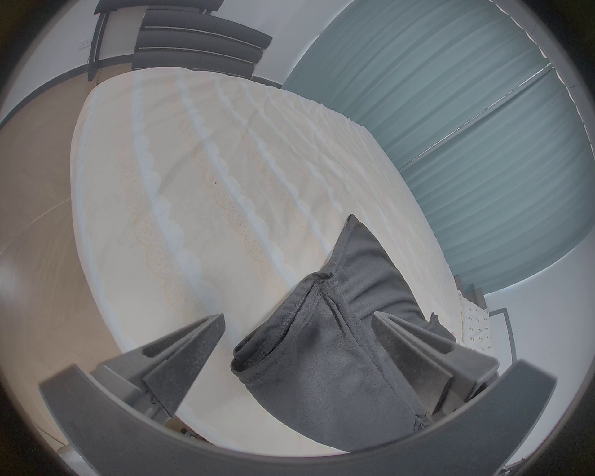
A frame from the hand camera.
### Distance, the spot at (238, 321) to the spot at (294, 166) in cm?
22.7

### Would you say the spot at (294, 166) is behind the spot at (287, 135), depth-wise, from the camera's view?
no

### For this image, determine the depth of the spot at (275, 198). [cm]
19.5

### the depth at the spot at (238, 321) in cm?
11.8

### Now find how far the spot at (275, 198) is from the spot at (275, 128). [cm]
18.0

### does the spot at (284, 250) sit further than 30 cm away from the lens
no

